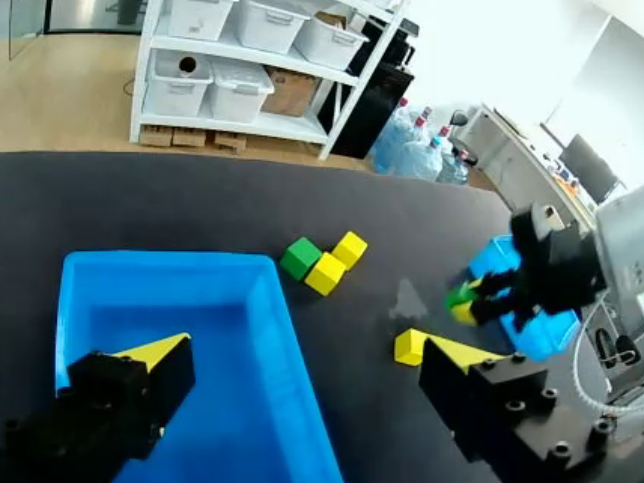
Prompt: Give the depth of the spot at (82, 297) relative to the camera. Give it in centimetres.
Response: The spot at (82, 297) sits about 19.5 cm away.

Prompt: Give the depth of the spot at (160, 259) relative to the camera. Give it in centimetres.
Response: The spot at (160, 259) sits about 21.5 cm away.

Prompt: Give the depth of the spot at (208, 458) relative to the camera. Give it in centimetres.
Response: The spot at (208, 458) sits about 19.6 cm away.

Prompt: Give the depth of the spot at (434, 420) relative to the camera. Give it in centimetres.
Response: The spot at (434, 420) sits about 30.2 cm away.

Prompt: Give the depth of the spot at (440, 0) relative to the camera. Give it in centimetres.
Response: The spot at (440, 0) sits about 175.3 cm away.

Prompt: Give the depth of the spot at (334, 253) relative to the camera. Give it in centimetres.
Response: The spot at (334, 253) sits about 38.2 cm away.

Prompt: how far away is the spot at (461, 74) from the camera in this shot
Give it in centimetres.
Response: 232.5 cm from the camera.

